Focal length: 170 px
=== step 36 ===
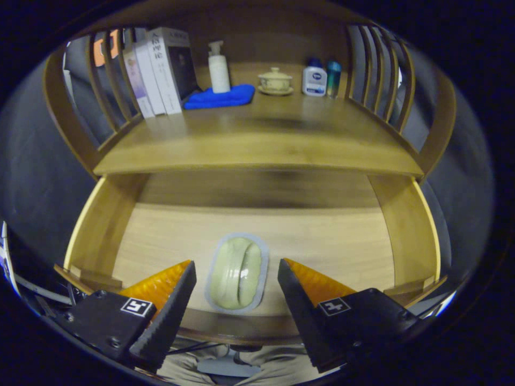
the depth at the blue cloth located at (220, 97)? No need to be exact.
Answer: 29 cm
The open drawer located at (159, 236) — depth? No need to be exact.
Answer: 25 cm
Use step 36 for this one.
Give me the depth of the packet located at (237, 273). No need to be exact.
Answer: 20 cm
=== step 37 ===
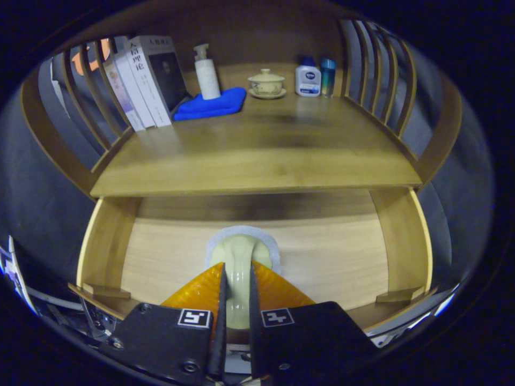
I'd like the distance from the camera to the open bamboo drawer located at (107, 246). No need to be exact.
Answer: 20 cm
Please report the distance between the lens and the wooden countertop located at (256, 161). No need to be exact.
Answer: 20 cm
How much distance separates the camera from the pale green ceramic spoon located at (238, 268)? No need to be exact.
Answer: 12 cm
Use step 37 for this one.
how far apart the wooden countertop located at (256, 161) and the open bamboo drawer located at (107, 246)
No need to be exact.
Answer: 30 cm
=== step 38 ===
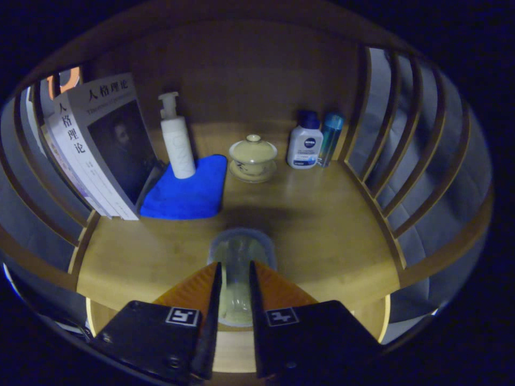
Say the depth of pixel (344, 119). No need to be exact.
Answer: 27 cm
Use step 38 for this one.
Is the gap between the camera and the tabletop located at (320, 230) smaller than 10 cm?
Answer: nope
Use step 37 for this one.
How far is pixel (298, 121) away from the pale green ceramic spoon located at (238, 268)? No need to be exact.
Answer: 27 cm
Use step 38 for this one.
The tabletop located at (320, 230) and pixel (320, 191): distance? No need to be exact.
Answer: 9 cm
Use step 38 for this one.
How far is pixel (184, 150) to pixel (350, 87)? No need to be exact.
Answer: 35 cm
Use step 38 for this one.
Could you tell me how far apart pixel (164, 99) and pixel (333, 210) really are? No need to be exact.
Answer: 35 cm
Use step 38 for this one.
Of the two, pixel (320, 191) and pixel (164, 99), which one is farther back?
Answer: pixel (320, 191)
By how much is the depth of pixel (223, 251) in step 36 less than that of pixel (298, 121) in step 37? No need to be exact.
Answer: 4 cm
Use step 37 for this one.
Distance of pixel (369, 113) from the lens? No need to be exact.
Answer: 27 cm
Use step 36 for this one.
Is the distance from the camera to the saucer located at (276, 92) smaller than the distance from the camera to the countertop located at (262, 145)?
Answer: nope
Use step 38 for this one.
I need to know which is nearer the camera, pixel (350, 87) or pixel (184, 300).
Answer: pixel (184, 300)
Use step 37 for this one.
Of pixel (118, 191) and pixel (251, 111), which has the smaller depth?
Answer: pixel (118, 191)
